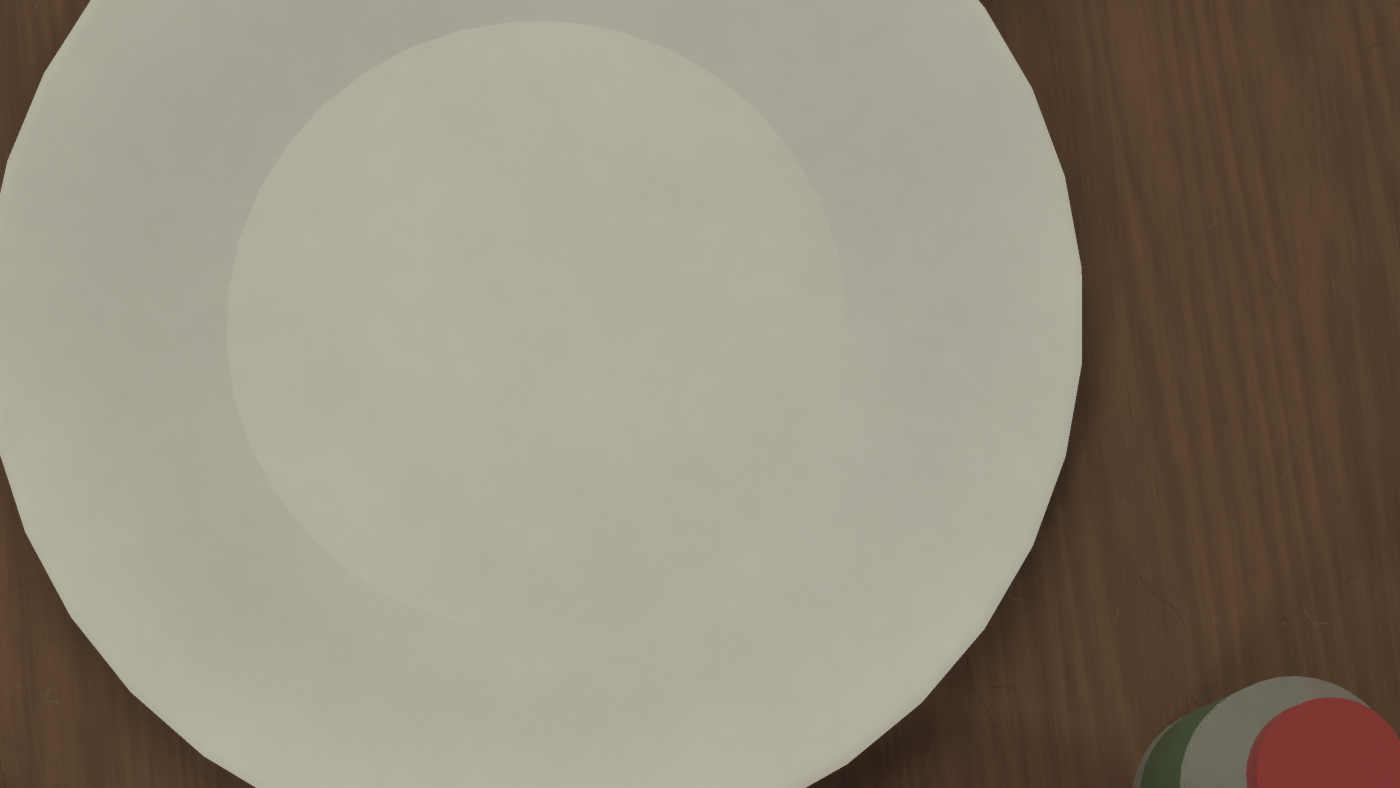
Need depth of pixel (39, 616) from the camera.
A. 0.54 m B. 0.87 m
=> B
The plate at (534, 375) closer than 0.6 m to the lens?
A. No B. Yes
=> A
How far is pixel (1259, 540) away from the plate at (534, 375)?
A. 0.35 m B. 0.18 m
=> B
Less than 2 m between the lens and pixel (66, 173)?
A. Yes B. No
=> A
